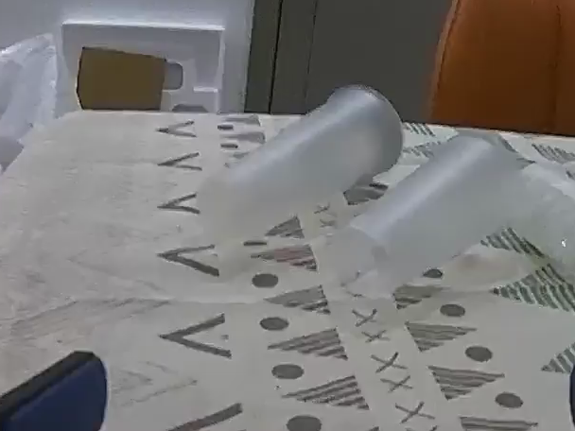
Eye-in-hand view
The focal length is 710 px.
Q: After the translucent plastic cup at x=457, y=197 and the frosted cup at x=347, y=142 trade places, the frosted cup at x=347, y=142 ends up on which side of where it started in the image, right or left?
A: right
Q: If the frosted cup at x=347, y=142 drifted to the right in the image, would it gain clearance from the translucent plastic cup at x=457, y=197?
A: no
